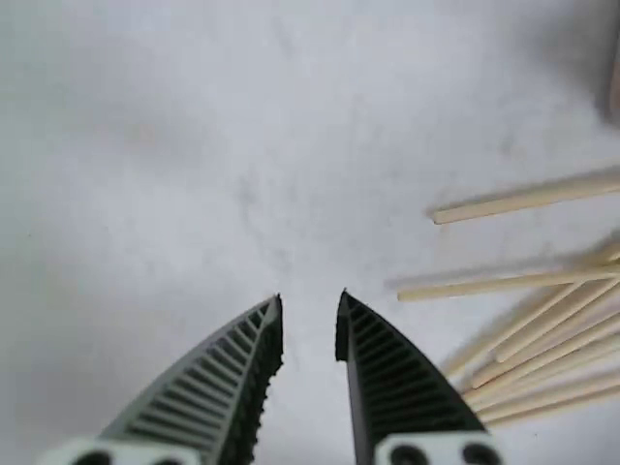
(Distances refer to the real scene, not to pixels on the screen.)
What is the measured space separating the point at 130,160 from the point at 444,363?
0.173m

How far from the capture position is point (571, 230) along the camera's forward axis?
0.623 feet

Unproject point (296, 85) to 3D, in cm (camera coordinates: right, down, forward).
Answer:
(-0.5, -5.5, 16.2)

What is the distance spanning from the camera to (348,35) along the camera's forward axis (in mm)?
156

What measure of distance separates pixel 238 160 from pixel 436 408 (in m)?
0.121

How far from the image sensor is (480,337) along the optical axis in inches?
8.38

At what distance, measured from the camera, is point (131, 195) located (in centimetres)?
17.9

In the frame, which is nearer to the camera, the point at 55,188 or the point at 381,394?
the point at 381,394

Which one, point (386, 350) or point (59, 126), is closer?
point (386, 350)

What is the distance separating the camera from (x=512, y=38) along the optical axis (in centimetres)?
15.7

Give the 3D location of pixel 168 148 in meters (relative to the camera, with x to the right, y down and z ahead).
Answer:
(-0.056, -0.033, 0.172)

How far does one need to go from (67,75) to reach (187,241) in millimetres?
76

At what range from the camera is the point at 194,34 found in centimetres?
15.4

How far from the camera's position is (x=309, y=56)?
6.23 inches

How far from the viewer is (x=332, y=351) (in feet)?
0.688

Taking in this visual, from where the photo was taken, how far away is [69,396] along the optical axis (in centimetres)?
22.2

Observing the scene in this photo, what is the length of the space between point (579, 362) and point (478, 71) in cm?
15.7

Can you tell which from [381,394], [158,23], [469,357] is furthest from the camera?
[469,357]

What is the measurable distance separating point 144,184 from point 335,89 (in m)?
0.085

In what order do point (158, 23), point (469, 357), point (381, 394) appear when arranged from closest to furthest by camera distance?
point (381, 394), point (158, 23), point (469, 357)

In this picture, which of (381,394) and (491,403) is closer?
(381,394)

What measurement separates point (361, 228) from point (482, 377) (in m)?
0.106

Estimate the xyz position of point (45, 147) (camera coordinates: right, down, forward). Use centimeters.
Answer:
(-10.3, -3.3, 17.0)
